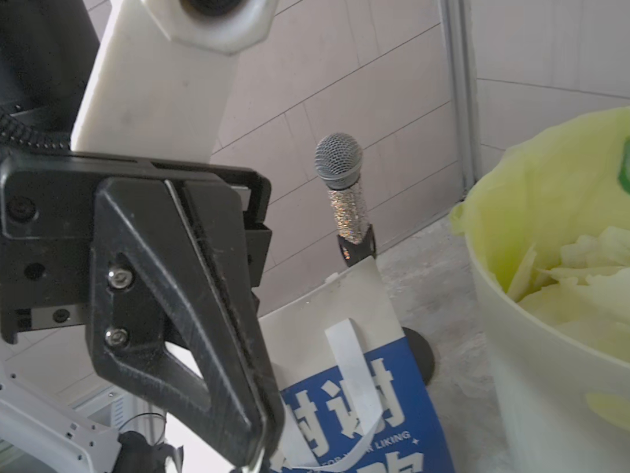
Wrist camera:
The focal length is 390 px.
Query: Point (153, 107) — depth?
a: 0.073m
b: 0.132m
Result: b
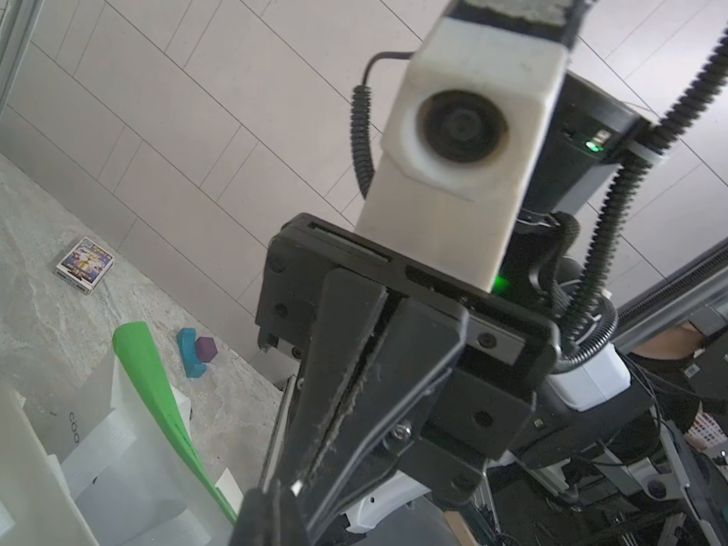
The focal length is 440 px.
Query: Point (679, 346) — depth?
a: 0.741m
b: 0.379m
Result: a
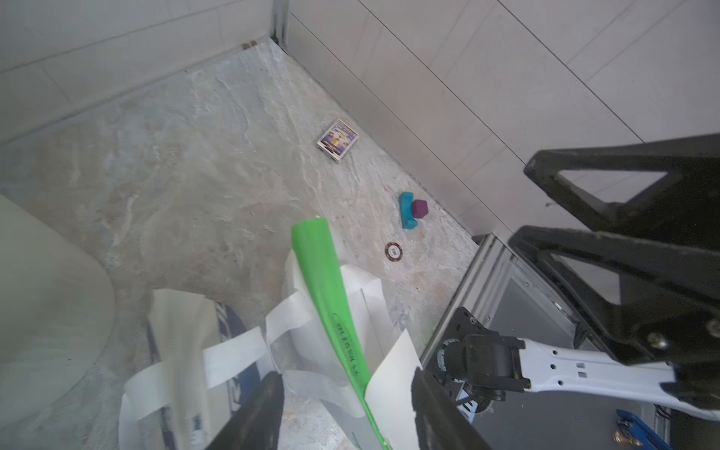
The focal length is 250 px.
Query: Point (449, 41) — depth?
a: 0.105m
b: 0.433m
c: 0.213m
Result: b
